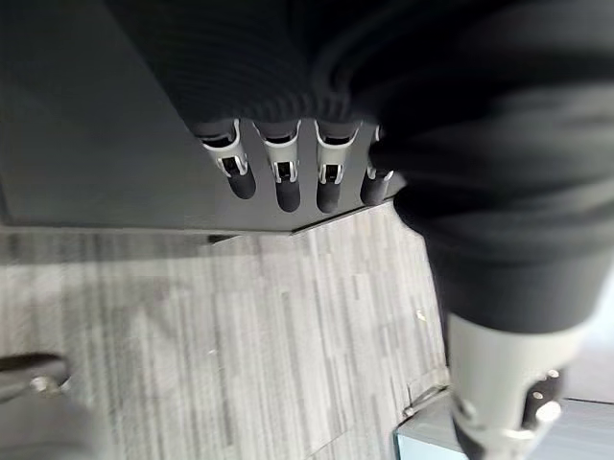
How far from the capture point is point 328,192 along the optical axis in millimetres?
172

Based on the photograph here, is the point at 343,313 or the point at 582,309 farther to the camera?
the point at 343,313

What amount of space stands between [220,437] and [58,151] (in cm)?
65.9

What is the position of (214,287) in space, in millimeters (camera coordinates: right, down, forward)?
(-231, 91, 695)

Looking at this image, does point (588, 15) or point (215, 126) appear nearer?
point (588, 15)

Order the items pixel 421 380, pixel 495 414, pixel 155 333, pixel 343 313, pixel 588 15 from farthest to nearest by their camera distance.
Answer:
pixel 421 380, pixel 343 313, pixel 155 333, pixel 495 414, pixel 588 15

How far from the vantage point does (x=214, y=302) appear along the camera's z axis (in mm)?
689

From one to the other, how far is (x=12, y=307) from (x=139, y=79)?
52.2 cm

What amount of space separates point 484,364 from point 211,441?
72.6 centimetres

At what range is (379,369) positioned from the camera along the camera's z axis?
1093 millimetres

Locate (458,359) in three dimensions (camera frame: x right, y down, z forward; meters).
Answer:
(0.042, 0.033, 0.088)

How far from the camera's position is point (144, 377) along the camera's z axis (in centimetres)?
56.9

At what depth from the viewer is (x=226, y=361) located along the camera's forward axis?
68.9 centimetres

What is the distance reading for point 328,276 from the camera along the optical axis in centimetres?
97.5

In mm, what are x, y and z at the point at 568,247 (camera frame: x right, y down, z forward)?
(48, 0, 56)

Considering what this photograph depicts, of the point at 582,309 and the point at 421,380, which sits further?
the point at 421,380

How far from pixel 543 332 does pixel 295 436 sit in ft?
2.871

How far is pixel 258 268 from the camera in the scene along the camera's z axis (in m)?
0.788

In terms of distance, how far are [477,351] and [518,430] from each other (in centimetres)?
3.0

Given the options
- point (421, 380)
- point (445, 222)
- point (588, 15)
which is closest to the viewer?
point (588, 15)

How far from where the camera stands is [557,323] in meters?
0.066

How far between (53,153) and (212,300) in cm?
52.3

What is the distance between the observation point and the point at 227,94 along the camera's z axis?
77 mm
